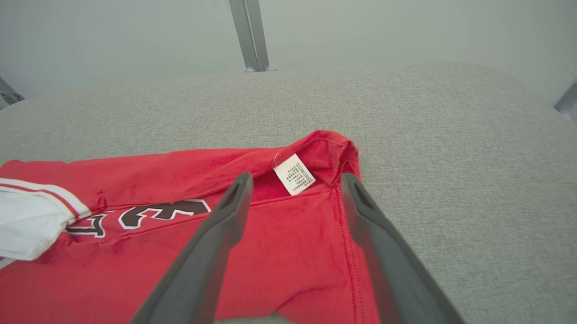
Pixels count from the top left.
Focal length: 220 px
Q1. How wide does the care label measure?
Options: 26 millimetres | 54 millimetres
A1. 26 millimetres

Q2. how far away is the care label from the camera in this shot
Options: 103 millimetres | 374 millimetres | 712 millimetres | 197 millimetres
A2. 197 millimetres

